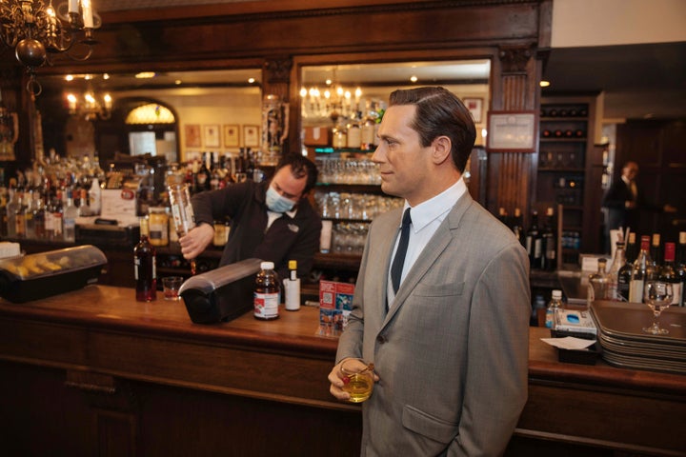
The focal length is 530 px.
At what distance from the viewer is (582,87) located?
6434 millimetres

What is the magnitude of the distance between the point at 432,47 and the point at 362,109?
5.05 ft

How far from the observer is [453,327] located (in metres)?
1.34

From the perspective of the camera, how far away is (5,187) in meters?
5.56

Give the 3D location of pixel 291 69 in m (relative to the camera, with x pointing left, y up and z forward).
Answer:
(0.43, 1.33, 4.44)

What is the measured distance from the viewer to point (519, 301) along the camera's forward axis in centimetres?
131

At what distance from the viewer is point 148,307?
92.7 inches

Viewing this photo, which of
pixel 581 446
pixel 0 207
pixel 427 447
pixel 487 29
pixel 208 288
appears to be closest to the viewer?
pixel 427 447

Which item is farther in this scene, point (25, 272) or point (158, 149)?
point (158, 149)

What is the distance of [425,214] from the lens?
149cm

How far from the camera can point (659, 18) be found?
12.6 ft

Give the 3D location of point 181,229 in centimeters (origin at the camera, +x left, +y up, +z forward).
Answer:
(71, -1, 234)

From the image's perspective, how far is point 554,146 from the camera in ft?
24.0

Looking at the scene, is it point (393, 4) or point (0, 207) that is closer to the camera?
point (393, 4)

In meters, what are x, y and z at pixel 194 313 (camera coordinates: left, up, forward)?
(0.58, -0.33, 2.08)

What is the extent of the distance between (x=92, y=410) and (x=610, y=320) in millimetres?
2119

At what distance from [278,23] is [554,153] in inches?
181

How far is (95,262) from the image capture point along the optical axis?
2684 millimetres

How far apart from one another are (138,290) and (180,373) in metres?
0.54

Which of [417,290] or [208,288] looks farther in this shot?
[208,288]

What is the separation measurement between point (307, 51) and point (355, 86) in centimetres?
126

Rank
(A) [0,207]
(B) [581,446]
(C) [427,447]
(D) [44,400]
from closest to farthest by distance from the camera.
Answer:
(C) [427,447] → (B) [581,446] → (D) [44,400] → (A) [0,207]

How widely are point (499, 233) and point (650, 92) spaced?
6988mm
